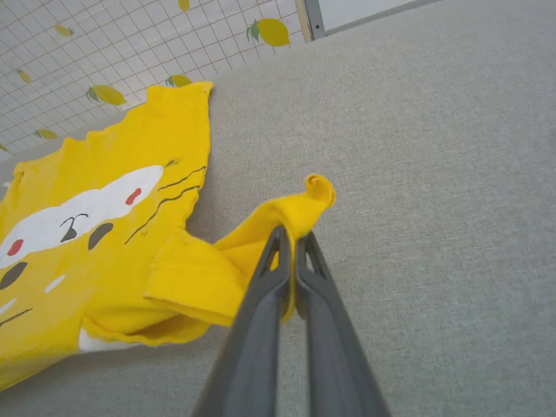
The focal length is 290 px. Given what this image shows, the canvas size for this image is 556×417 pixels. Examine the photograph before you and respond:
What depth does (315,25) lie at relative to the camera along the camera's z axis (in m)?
0.96

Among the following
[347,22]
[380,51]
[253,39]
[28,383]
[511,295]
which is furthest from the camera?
[347,22]

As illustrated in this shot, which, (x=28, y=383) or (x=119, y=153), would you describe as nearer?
(x=28, y=383)

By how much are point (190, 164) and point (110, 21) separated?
791mm

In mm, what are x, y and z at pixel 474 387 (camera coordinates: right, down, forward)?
(101, 92, 142)

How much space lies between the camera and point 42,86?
918 mm

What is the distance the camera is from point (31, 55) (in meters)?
0.84

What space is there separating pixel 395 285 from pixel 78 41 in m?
1.07

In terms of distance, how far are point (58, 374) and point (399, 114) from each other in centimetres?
36.0

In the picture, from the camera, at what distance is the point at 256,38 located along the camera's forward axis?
84.7 centimetres

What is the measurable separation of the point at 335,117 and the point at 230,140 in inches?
4.35

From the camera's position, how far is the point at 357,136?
24.9cm

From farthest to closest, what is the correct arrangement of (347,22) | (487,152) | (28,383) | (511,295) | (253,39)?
(347,22)
(253,39)
(28,383)
(487,152)
(511,295)

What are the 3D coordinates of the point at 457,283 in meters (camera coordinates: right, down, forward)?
(0.106, 0.044, 0.166)

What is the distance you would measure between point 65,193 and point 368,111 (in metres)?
0.36

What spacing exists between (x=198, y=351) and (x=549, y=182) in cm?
25.8

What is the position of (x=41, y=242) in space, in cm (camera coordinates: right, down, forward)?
(-25.0, 3.6, 29.9)

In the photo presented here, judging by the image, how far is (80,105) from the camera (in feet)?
3.24

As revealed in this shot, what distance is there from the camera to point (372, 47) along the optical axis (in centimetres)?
33.2

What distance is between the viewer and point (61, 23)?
0.78m

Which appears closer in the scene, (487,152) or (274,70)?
(487,152)

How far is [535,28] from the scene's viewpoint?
0.888 feet

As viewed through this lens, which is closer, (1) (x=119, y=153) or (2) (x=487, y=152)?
(2) (x=487, y=152)
